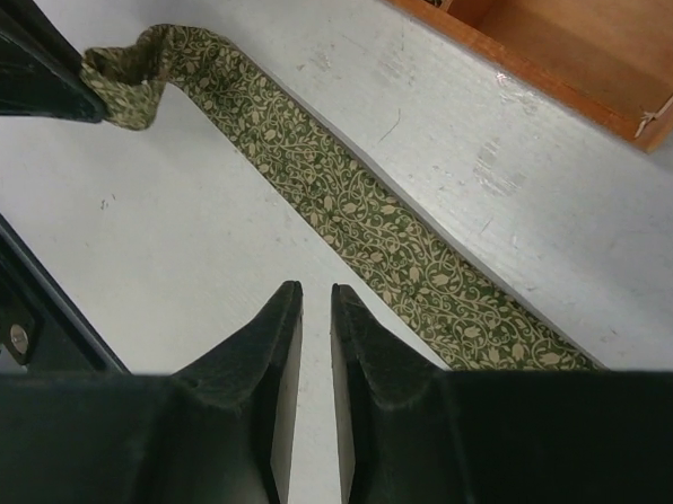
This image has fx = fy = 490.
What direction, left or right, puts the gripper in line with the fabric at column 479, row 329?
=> right
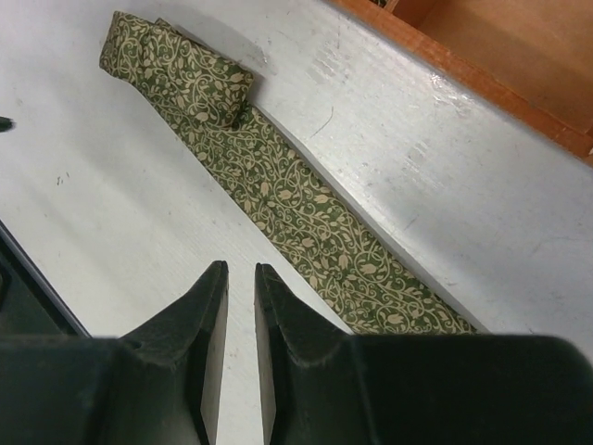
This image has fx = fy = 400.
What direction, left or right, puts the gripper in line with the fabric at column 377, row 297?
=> right
